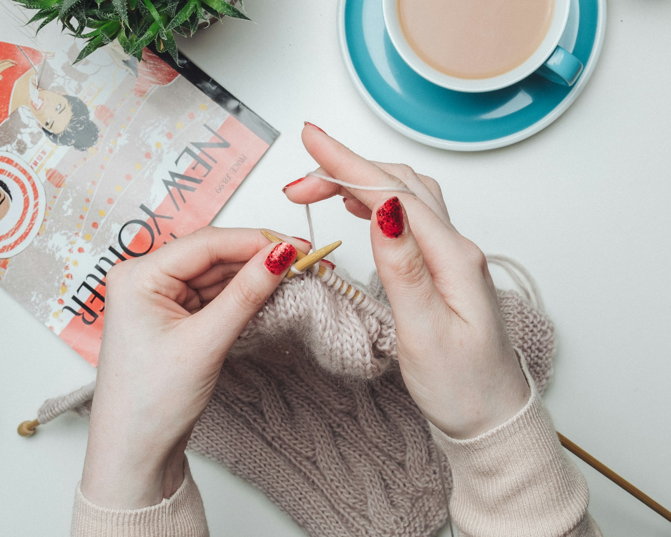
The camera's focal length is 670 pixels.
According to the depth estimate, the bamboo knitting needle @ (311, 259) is 14.2 inches from the camera.
